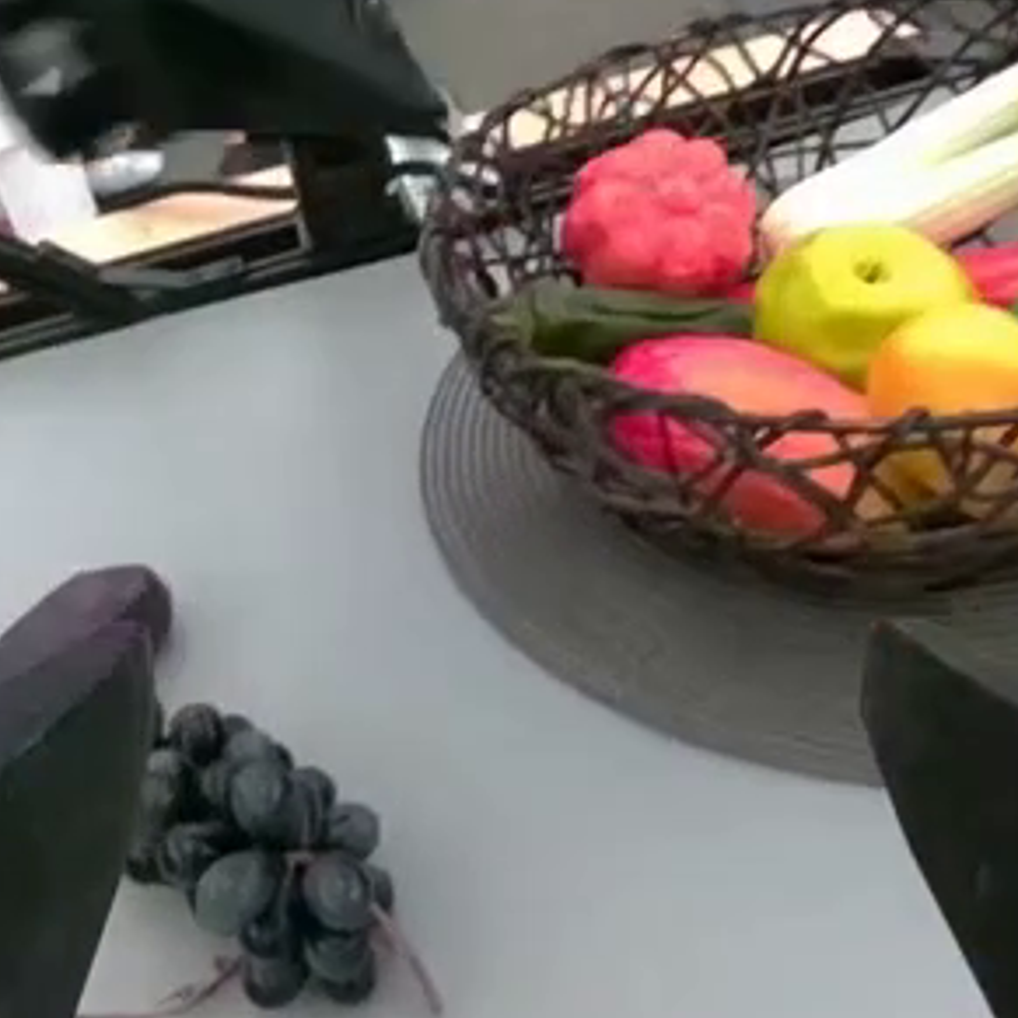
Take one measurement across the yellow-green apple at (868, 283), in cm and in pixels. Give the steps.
Actual span ~ 6.0 cm
Edge pixels: (781, 347), (926, 242)
Apparent span = sqrt((926 - 781)**2 + (347 - 242)**2) = 179 px
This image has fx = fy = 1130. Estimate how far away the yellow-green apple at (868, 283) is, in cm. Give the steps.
Distance from the camera = focal length * actual span / apparent span = 1130 * 6.0 / 179 = 37.9 cm
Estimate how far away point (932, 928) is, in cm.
28.8
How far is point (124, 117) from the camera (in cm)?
26.1
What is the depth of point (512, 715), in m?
0.367
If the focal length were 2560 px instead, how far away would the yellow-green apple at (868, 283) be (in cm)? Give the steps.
Distance from the camera = focal length * actual span / apparent span = 2560 * 6.0 / 179 = 85.8 cm
